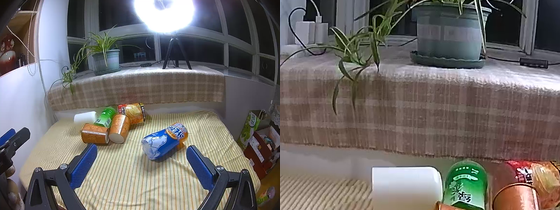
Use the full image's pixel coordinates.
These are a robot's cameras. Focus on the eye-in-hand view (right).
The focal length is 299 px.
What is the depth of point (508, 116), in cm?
46.1
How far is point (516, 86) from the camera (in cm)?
44.6
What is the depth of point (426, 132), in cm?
47.9
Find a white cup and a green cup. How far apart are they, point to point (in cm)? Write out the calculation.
White cup: at (406, 193), depth ≈ 40.1 cm
Green cup: at (467, 187), depth ≈ 41.0 cm
Difference in the image plane ≈ 8.4 cm
Depth difference = 41.0 - 40.1 = 0.9 cm
Straight-line distance = √(difference in the image plane² + depth difference²) = √(8.4² + 0.9²) = 8.4 cm
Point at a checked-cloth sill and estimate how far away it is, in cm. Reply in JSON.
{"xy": [477, 109], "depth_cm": 46.1}
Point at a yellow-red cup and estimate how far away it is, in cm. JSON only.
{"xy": [546, 181], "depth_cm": 41.9}
